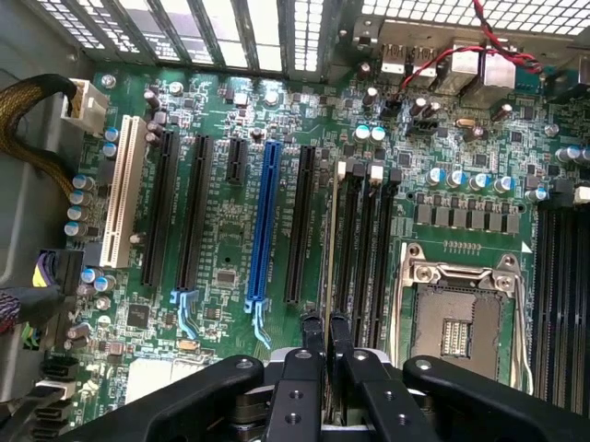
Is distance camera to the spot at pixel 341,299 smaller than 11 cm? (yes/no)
no
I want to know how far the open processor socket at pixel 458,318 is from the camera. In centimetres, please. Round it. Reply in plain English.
From the viewpoint of this photo, the open processor socket at pixel 458,318 is 21 cm away.
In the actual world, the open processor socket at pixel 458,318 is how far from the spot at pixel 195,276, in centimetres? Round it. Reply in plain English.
The distance of the open processor socket at pixel 458,318 from the spot at pixel 195,276 is about 15 cm.
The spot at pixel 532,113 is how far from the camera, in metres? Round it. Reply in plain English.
Measured from the camera, the spot at pixel 532,113 is 0.22 m away.
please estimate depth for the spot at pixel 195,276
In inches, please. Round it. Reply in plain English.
The spot at pixel 195,276 lies at roughly 8 in from the camera.
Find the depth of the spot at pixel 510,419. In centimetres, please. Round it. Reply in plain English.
The spot at pixel 510,419 lies at roughly 8 cm from the camera.
